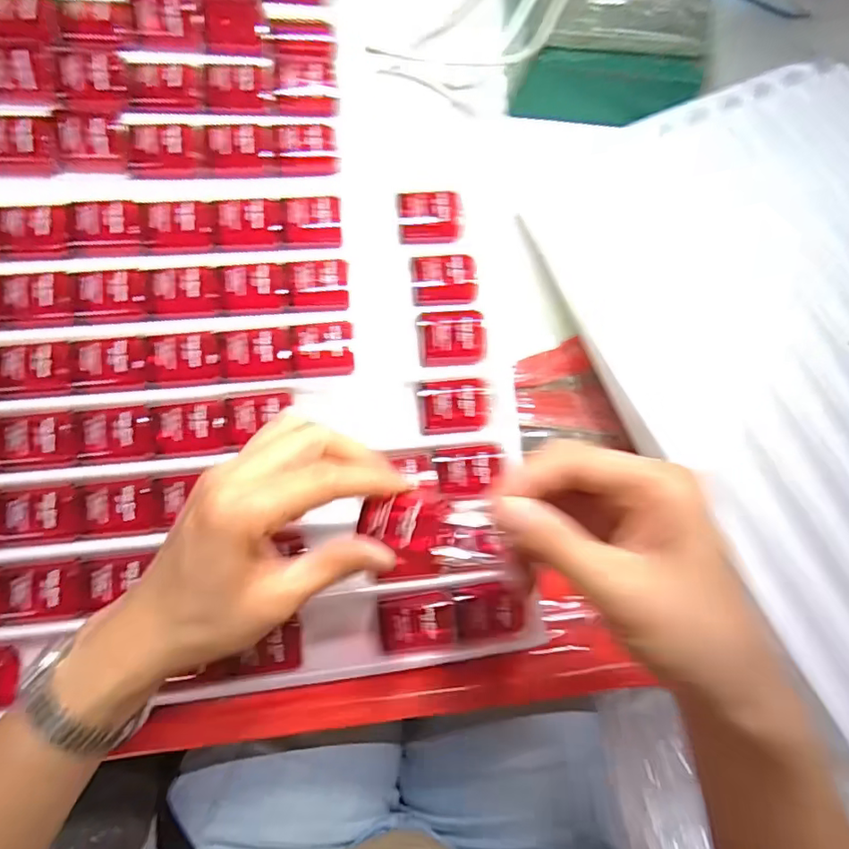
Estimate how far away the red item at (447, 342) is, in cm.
34.4
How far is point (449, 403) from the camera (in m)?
0.331
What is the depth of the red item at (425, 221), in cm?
35.5
